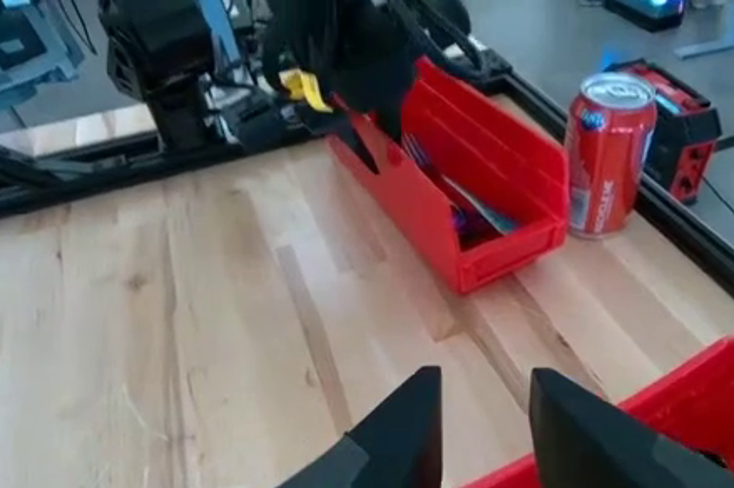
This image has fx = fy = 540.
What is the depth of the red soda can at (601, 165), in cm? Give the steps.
Actual size ≈ 13.0 cm
Edges: (585, 235), (622, 74)
Apparent size = √((622 − 585)² + (235 − 74)²) = 165 px
Distance = focal length × actual size / apparent size = 540 × 13.0 / 165 = 42.5 cm
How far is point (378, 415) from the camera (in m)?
0.08
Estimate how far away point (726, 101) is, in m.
2.56
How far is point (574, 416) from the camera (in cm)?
8.1
